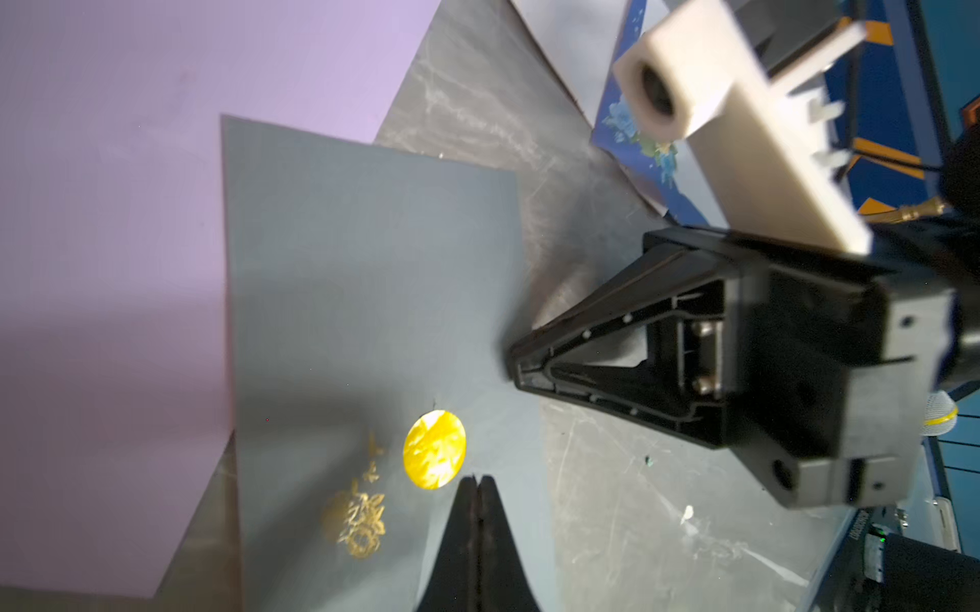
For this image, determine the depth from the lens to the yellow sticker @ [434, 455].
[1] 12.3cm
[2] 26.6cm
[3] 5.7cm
1
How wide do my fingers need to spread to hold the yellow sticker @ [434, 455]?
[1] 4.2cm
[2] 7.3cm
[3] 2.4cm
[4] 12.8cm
3
